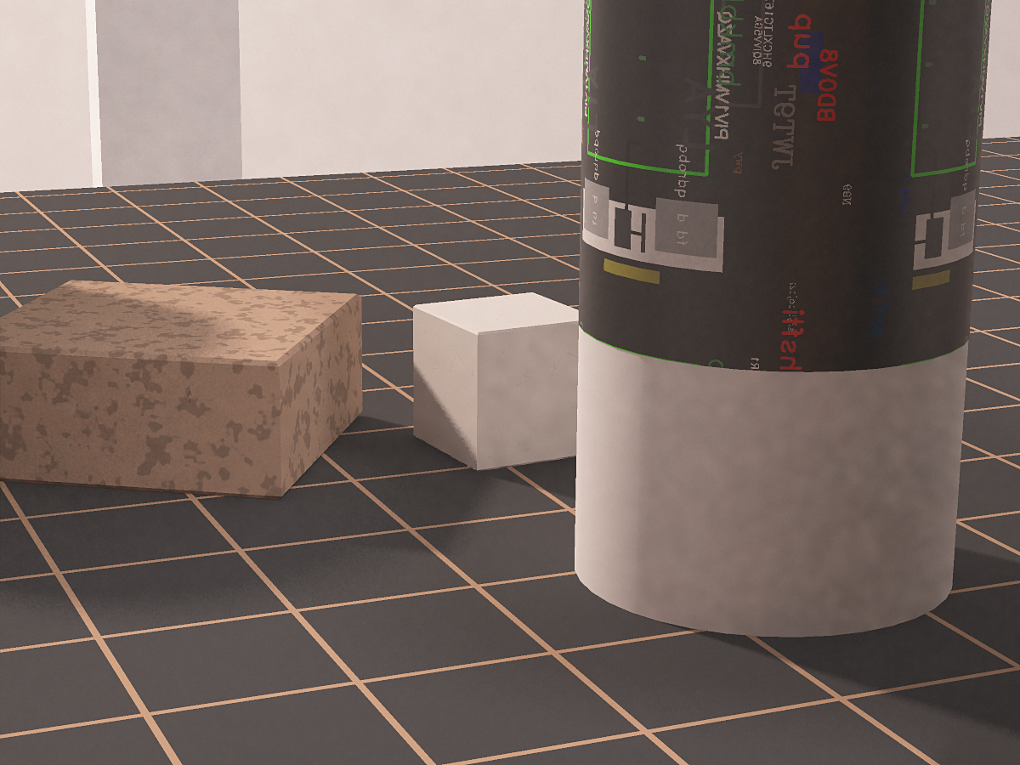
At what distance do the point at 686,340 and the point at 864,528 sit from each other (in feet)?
0.12

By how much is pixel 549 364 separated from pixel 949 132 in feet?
0.36

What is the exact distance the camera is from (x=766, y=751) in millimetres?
269

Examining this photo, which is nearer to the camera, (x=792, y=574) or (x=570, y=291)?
(x=792, y=574)

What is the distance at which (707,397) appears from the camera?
301 mm

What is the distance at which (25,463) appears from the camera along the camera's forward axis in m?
0.37

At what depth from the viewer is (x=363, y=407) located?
1.403 ft

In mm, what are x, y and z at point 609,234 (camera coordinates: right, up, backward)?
(15, 22, -308)

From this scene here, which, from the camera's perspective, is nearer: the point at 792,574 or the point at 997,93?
the point at 792,574

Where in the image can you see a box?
(176, 386)

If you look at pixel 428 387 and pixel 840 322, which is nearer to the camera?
pixel 840 322

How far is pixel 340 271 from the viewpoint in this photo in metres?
0.56

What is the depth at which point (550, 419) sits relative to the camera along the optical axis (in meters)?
0.39

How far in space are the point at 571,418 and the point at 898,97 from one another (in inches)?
4.71

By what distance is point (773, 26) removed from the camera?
28.5cm

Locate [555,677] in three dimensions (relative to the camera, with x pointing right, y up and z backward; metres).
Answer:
(0.006, -0.041, -0.292)

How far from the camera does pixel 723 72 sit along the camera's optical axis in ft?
0.95

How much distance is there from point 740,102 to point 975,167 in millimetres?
41
